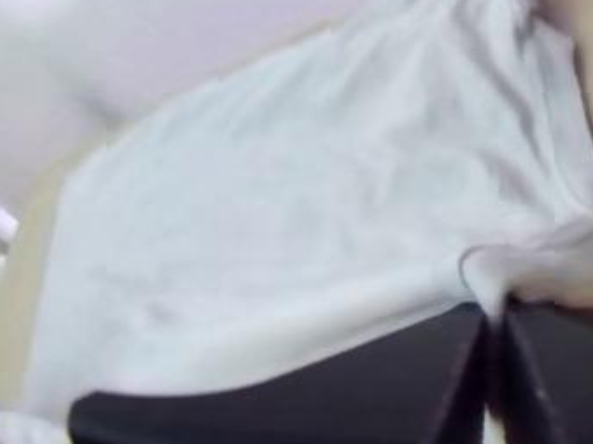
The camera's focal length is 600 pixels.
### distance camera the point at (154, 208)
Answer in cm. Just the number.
57.6

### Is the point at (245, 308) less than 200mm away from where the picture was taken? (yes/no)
no

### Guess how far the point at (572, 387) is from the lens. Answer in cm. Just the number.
5.5

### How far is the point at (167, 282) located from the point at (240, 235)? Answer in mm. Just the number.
88

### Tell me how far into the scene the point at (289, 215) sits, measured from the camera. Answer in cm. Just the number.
42.8

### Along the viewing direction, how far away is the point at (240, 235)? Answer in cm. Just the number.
45.7

